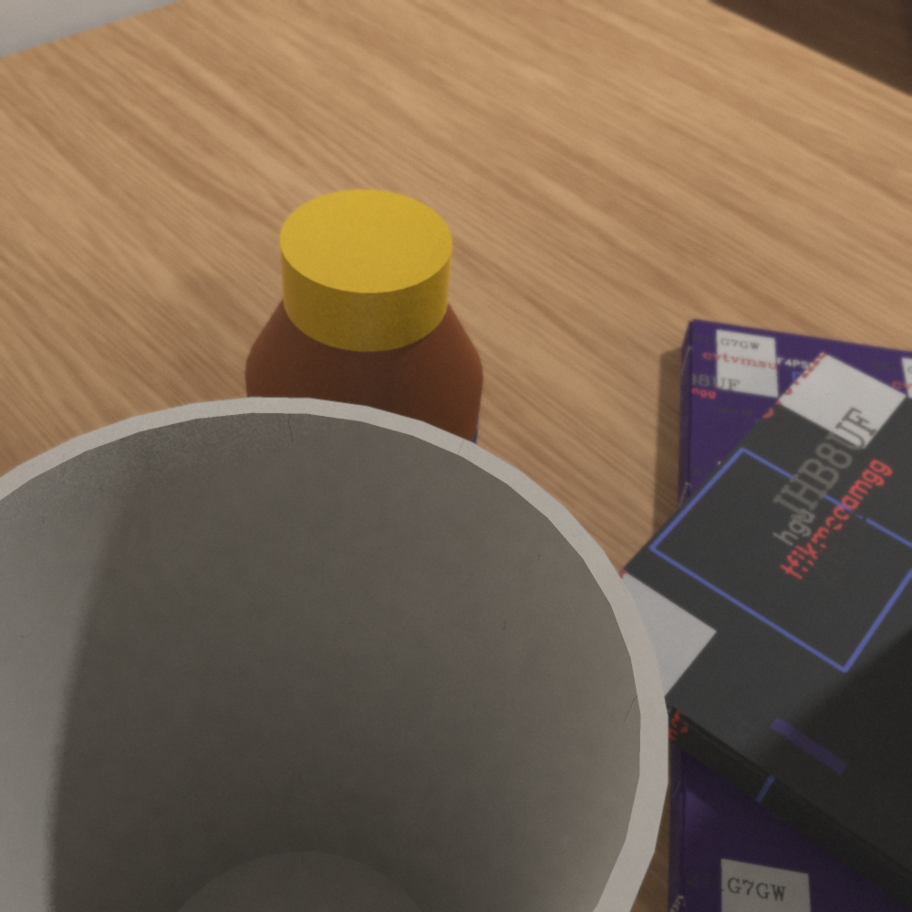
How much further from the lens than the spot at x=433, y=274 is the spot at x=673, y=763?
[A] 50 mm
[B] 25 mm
[A] 50 mm

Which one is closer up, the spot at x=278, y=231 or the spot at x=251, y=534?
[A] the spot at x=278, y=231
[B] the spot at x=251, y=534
[B] the spot at x=251, y=534

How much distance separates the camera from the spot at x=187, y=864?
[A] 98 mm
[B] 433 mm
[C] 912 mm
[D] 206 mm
[D] 206 mm

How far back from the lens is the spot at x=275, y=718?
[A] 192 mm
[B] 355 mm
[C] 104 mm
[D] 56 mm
[A] 192 mm

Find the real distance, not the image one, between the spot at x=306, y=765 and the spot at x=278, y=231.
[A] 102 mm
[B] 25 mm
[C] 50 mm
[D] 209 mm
[D] 209 mm

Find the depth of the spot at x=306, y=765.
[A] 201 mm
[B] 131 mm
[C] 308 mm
[A] 201 mm

